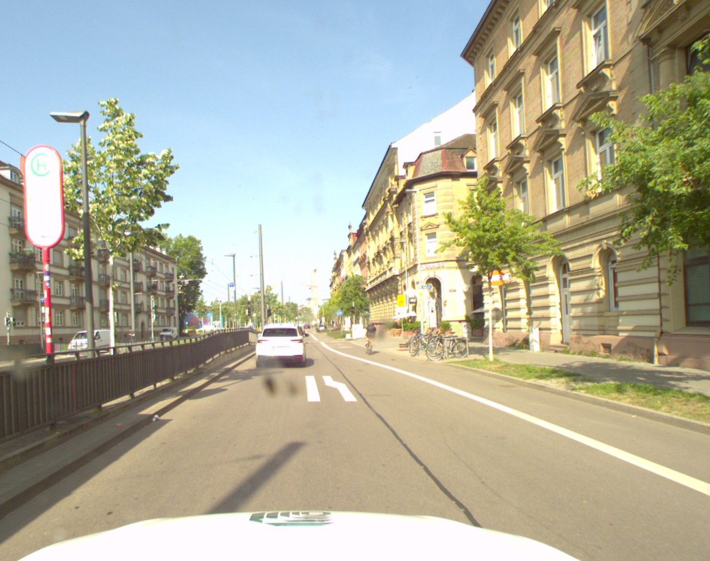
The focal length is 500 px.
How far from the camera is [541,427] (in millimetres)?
7510

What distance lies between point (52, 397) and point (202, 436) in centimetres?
203

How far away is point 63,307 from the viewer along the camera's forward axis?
49.1 metres

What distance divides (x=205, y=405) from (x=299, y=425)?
2666mm

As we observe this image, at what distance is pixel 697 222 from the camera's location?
8.72 meters

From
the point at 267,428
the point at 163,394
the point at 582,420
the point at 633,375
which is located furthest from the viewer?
the point at 633,375

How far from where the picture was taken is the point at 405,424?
759cm

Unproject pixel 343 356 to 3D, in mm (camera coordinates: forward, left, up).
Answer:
(24246, 692, -3667)

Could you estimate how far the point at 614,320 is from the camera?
1738 cm

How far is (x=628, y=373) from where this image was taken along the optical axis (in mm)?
13077

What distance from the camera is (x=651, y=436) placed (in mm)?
7102

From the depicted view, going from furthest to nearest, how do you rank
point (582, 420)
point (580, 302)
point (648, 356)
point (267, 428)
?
1. point (580, 302)
2. point (648, 356)
3. point (582, 420)
4. point (267, 428)

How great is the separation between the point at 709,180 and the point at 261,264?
1382 inches

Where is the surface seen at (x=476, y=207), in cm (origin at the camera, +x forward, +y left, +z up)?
(1853, -408, 243)

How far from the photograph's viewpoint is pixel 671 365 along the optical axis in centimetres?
1417

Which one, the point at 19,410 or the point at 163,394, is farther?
the point at 163,394

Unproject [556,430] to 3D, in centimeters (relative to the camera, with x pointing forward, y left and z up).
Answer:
(737, -278, -212)

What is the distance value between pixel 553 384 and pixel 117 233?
32.7ft

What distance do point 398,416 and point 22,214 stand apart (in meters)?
6.30

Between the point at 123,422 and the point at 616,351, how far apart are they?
49.4 ft

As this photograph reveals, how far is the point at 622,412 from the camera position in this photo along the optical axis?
9081 mm

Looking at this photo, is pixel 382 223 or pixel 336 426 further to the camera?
pixel 382 223

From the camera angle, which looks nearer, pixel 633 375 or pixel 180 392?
pixel 180 392
